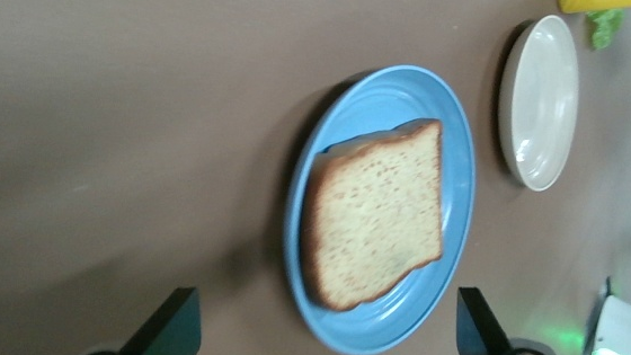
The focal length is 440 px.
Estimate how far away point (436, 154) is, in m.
0.334
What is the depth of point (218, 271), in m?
0.233
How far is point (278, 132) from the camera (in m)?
0.255
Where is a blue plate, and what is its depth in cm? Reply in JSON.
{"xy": [397, 95], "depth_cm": 31.5}
